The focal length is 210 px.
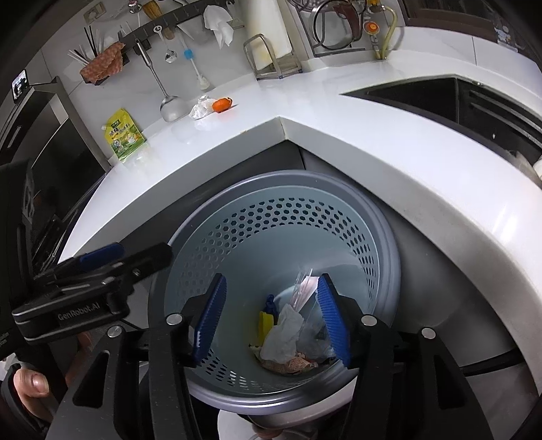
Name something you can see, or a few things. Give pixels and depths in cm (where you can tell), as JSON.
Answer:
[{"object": "white crumpled tissue", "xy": [200, 107], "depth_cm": 42.0}, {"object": "dark sink", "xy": [441, 97]}, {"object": "yellow lid", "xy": [265, 322], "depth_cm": 33.1}, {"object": "grey perforated trash basket", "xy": [338, 223], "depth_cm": 24.9}]

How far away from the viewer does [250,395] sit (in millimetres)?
113

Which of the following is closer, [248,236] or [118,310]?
[118,310]

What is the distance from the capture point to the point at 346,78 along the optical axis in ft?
1.068

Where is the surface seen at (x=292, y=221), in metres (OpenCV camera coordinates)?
(0.031, 0.002, 0.307)

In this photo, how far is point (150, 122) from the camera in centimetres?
63.1

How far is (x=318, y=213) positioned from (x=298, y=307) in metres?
0.178

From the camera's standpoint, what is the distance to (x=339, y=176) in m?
0.230

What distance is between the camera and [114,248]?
17.7cm

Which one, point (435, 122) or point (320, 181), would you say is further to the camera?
point (320, 181)

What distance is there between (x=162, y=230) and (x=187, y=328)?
24.6 centimetres

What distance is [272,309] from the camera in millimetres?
381

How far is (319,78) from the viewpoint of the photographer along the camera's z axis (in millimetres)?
380

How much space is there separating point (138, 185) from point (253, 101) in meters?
0.264

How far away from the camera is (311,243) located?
0.319m

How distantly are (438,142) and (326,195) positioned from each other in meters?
0.141

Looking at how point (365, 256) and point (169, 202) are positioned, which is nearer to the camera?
point (365, 256)

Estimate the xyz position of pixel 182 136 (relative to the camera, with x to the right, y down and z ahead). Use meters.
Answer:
(-0.173, -0.167, 0.368)
